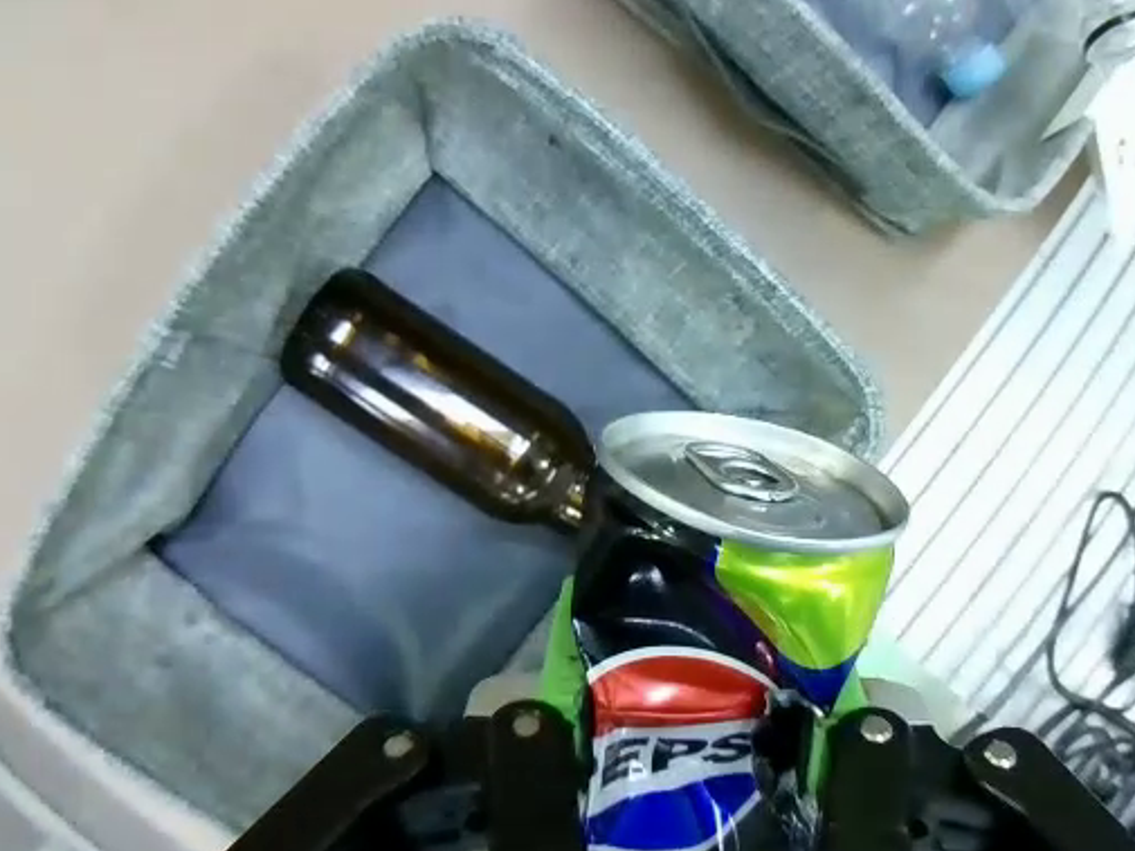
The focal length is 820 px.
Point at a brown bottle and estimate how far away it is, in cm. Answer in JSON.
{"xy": [430, 407], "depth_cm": 30.2}
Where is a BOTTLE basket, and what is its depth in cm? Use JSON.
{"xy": [219, 288], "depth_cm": 23.5}
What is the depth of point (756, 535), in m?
0.117
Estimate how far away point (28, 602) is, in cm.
23.2
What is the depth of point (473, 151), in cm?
31.1
